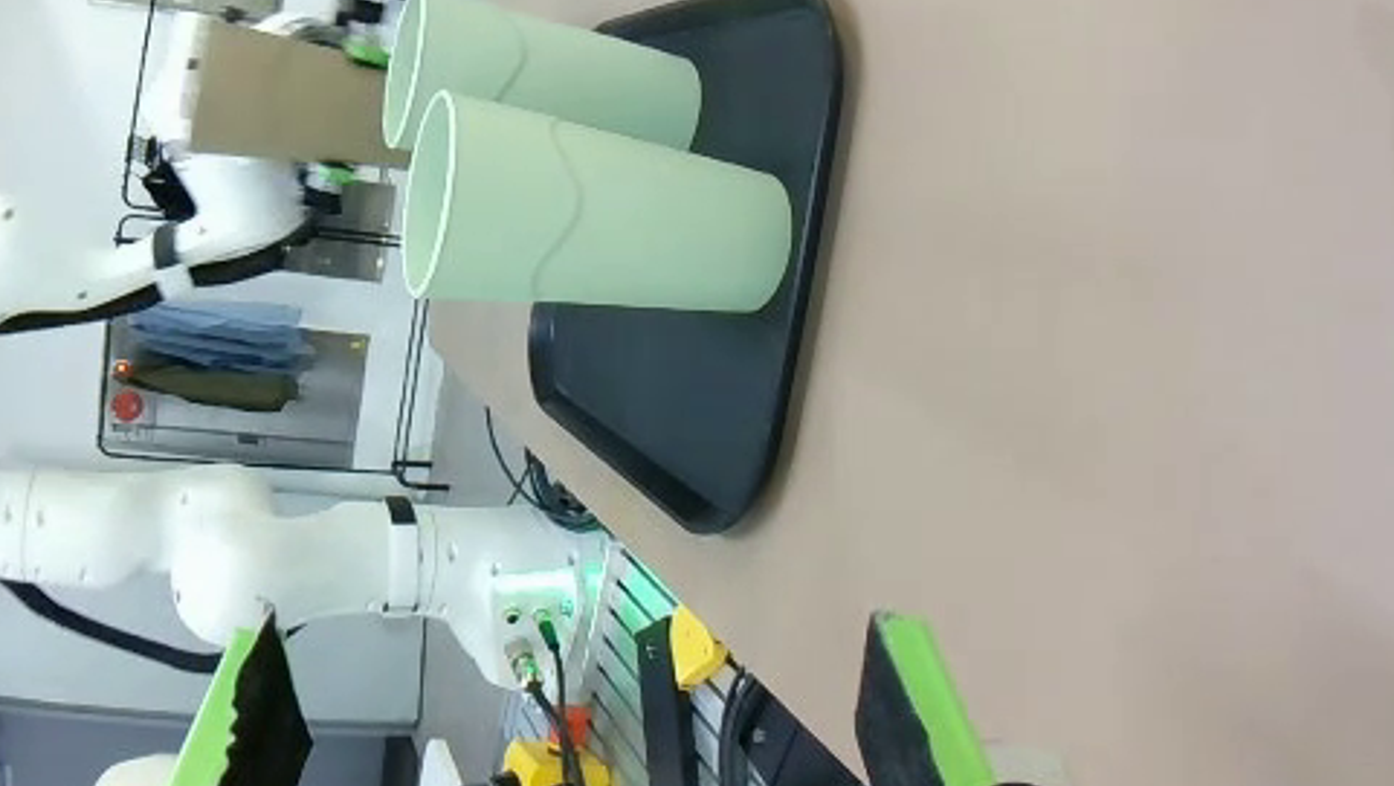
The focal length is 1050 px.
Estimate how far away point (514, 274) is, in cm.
41.4
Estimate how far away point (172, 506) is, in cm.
90.9
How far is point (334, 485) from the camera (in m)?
4.325
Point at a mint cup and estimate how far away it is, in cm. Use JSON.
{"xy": [465, 47], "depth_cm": 48.9}
